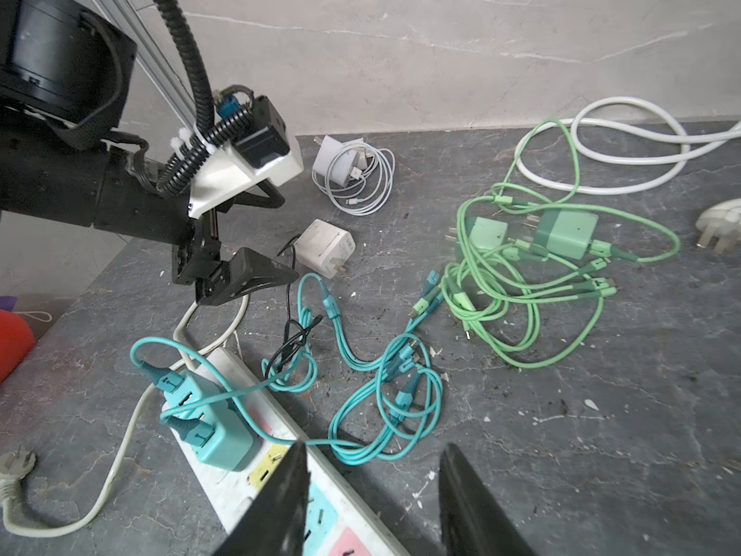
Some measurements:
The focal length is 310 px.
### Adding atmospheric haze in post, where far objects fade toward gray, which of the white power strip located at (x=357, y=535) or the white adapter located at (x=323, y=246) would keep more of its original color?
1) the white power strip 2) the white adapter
1

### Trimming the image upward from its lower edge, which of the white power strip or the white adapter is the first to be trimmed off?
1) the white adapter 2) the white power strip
2

